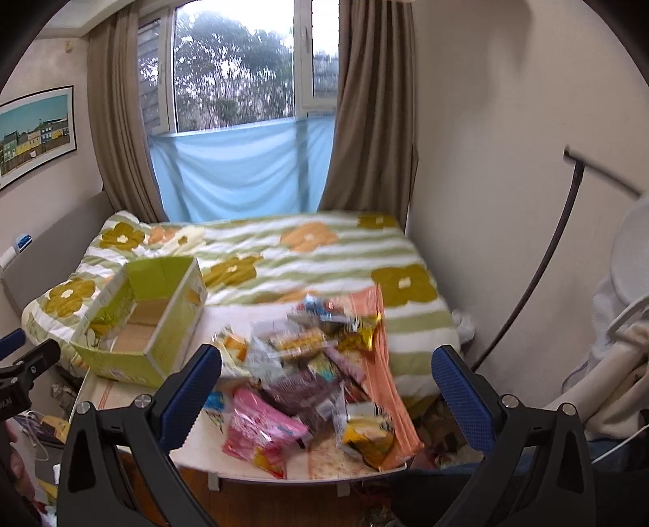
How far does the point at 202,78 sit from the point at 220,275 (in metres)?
1.489

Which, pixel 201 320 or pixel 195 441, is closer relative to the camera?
pixel 195 441

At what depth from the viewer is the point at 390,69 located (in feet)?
3.643

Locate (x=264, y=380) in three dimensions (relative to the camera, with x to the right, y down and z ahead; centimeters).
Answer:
(-9.8, 17.1, 38.1)

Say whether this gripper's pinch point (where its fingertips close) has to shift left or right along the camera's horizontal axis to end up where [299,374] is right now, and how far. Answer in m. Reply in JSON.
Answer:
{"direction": "left", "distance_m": 0.040}

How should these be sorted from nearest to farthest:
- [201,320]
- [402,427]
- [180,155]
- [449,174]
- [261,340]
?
[402,427] < [261,340] < [201,320] < [449,174] < [180,155]

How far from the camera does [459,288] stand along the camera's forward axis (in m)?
1.038

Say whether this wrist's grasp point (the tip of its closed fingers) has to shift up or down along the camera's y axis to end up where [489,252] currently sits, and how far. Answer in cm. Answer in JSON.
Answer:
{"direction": "up", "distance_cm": 12.8}

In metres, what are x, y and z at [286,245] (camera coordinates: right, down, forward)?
(-0.181, -0.155, 1.216)

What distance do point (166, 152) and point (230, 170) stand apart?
541 millimetres

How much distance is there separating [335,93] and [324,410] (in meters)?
1.765

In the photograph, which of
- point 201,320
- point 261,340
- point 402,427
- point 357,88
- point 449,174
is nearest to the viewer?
point 402,427

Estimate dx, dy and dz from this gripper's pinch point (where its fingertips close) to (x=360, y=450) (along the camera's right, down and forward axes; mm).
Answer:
(46, 186, 133)

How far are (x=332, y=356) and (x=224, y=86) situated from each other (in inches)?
72.46

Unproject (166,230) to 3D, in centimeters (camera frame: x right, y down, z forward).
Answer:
(-103.2, -30.6, 139.6)

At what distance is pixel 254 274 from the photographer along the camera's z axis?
1033mm

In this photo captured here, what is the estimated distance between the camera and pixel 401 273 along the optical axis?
100.7 centimetres

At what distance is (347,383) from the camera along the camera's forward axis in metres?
0.328

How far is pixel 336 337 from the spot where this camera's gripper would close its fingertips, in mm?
371

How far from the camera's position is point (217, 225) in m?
1.390

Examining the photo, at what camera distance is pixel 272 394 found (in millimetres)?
348

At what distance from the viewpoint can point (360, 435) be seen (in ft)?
0.859

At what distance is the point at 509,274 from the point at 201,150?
6.239ft

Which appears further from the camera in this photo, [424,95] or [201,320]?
[424,95]

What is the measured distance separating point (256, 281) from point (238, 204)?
0.939 m

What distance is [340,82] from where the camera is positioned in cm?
119.6

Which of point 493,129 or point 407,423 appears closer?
point 407,423
